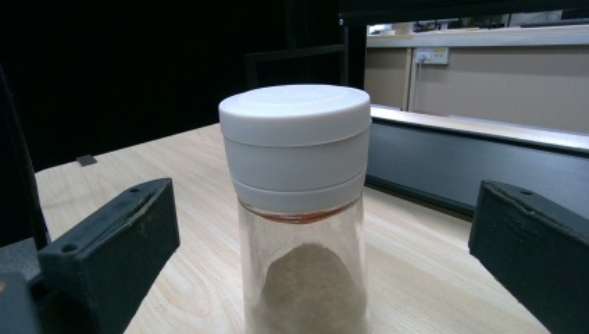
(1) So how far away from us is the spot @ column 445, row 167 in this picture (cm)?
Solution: approximately 35.7 centimeters
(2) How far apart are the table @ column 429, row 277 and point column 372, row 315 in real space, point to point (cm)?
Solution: approximately 5.5 centimeters
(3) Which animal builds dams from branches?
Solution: The beaver
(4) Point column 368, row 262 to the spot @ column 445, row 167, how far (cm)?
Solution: approximately 19.1 centimeters
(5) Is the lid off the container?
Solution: No, it's on.
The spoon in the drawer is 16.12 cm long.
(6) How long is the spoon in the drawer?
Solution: The spoon in the drawer is 16.12 cm long.
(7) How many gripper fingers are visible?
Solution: Two
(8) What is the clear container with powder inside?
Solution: Jar
